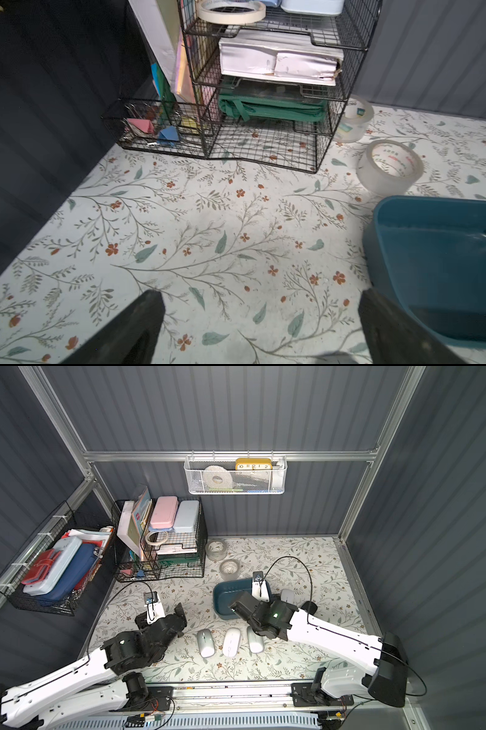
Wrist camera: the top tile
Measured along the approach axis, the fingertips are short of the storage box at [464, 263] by 6.2 in.
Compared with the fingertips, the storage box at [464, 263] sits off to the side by 11.9 in right.
